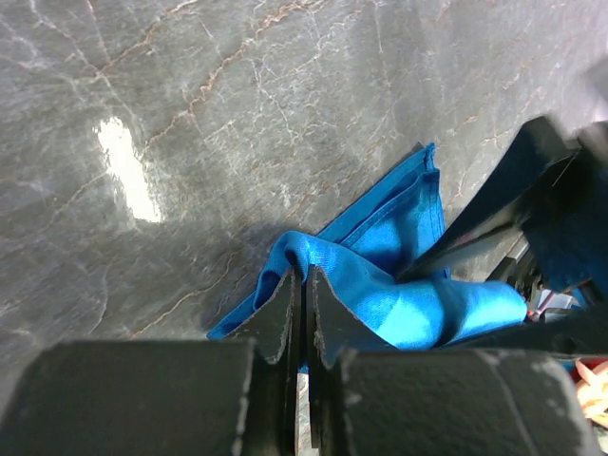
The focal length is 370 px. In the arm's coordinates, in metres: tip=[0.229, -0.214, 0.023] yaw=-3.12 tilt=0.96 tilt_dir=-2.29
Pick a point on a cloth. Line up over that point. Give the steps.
Cloth: pixel (393, 223)
Going straight down, the gripper lands at: (276, 265)
Offset right in the image ≈ 0.083 m
Offset up in the image ≈ 0.006 m
Image right, in the arm's axes = (cos(yaw), sin(yaw)) = (cos(-3.12), sin(-3.12)) = (-1.000, -0.022)
Image up, in the arm's axes = (-sin(yaw), cos(yaw)) = (0.022, -1.000)
Move = offset right × image right + offset up × image up = 0.083 × (-1.000, -0.022) + 0.006 × (0.022, -1.000) = (-0.083, -0.008) m
Target = tip + move = (0.229, -0.214) + (-0.083, -0.008) = (0.146, -0.222) m
Distance to move = √((-0.083)² + (-0.008)²) = 0.083 m
Lined up before the move (within 0.02 m)? 0.083 ≥ 0.02, so no
